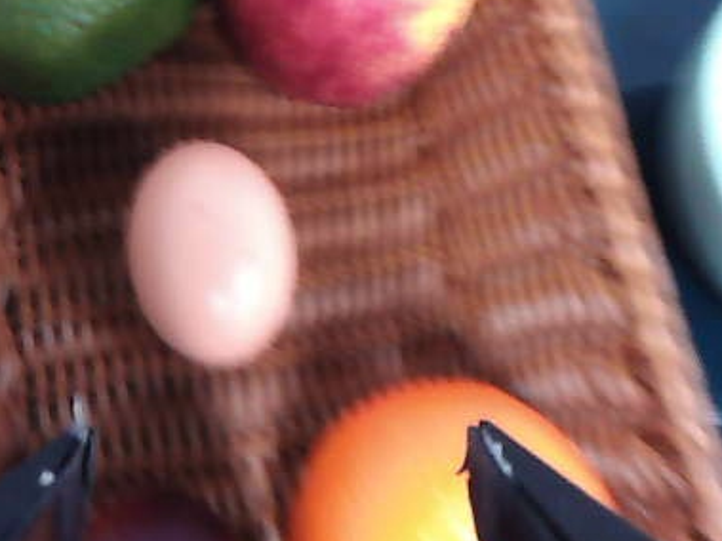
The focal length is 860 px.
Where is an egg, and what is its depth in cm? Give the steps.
Position in the image: (212, 254)
Opposite edges: (211, 143), (211, 366)
Size in pixels = 366 − 143 = 223 px
Actual size ≈ 5.8 cm
Distance = focal length × actual size / size in pixels = 860 × 5.8 / 223 = 22.4 cm
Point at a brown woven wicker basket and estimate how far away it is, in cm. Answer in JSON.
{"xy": [475, 223], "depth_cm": 26.0}
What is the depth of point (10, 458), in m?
0.223
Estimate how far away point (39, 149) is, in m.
0.253
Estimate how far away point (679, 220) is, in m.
0.283
